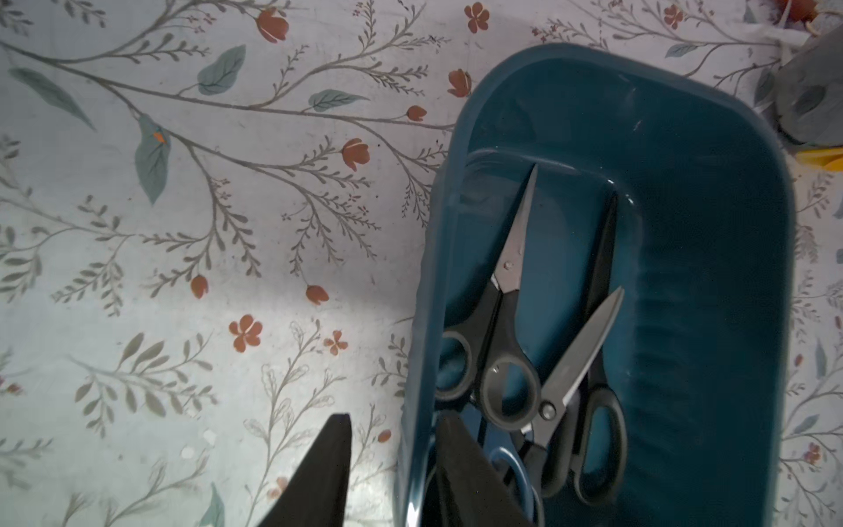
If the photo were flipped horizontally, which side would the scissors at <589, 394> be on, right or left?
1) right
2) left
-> 2
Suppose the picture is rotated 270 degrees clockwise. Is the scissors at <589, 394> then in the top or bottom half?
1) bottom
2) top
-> 2
